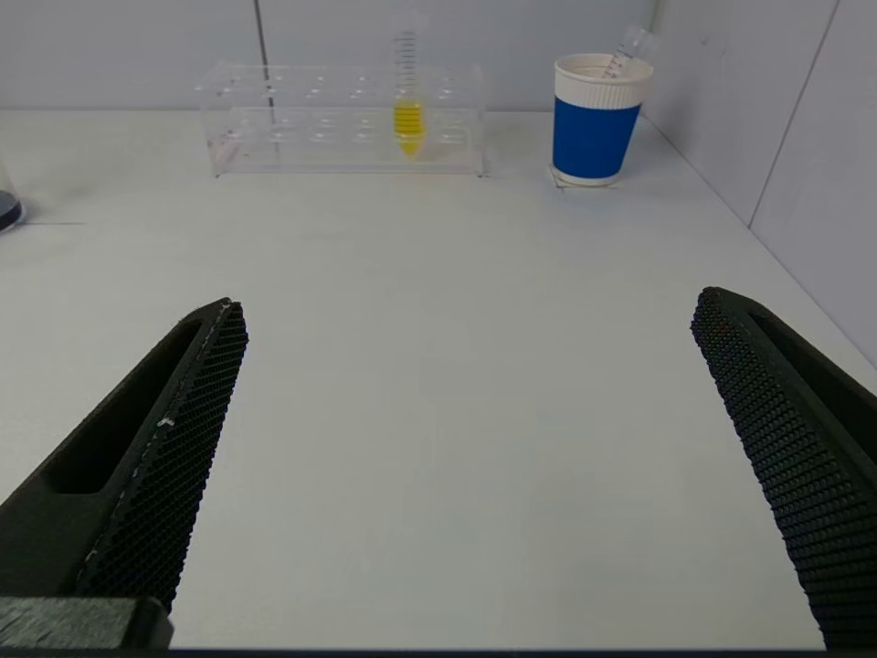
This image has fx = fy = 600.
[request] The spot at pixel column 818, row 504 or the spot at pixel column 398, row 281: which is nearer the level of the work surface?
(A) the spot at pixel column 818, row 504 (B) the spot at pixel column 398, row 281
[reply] B
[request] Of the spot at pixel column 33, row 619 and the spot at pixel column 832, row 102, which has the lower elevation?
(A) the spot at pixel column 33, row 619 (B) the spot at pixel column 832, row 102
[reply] B
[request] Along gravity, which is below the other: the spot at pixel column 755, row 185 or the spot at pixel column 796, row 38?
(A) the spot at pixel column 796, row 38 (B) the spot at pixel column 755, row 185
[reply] B
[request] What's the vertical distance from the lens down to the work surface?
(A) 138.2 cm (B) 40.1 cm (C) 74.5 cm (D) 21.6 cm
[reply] D
